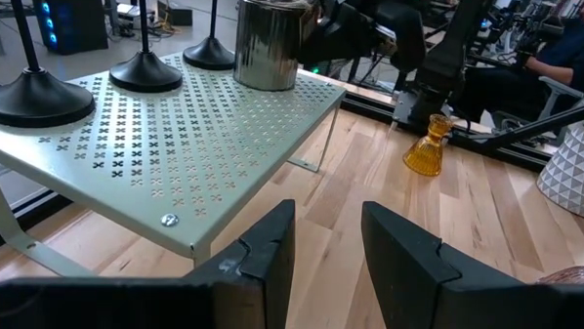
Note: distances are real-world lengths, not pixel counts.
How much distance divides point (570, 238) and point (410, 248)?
22.01 inches

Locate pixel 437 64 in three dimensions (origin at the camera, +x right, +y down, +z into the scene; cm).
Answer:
(27.7, -19.0, 59.3)

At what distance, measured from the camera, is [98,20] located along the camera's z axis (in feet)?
9.733

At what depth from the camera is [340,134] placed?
615 mm

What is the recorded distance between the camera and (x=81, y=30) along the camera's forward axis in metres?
2.879

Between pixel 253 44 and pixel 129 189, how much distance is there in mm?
218

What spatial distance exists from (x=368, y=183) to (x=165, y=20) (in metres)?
3.979

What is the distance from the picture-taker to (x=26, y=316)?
0.037 meters

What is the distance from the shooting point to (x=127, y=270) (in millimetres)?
305

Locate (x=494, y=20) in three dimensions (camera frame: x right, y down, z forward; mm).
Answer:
(1257, -896, 1904)

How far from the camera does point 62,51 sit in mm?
2813

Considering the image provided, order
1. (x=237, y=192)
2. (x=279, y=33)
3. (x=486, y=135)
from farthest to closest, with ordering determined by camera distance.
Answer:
(x=486, y=135), (x=279, y=33), (x=237, y=192)

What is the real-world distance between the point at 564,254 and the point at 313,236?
1.190ft

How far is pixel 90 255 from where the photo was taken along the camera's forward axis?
1.026ft

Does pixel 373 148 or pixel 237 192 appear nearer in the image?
pixel 237 192

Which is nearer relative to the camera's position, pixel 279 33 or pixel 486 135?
pixel 279 33

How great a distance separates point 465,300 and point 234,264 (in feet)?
0.139

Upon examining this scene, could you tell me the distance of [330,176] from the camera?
19.35 inches

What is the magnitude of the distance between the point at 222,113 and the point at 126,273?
177mm

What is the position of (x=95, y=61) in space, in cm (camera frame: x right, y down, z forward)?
(-173.6, -90.5, 282.5)

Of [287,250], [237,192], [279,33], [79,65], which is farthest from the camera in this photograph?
[79,65]

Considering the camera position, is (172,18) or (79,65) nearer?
(79,65)

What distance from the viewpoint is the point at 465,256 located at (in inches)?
2.61
